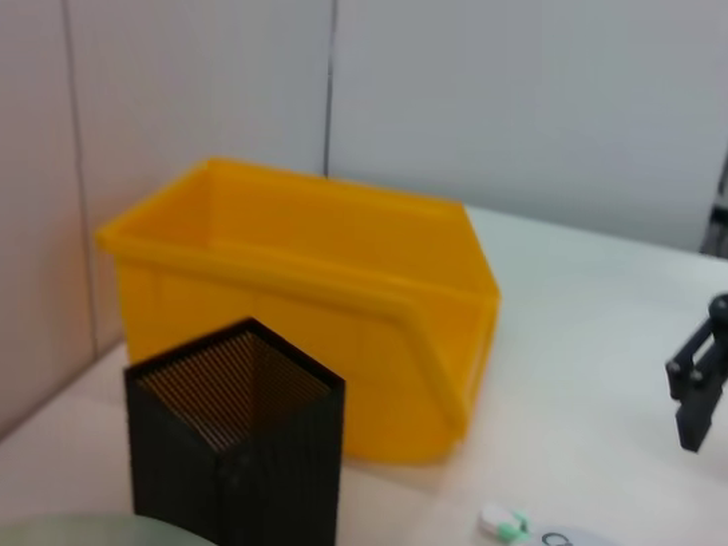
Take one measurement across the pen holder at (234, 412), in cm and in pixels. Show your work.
True span: about 9.4 cm
Opposite edges: (129, 432), (341, 432)
Span in the image = 341 - 129 = 212 px
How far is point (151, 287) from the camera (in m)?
0.460
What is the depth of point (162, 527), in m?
0.352
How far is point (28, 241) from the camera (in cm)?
46.2
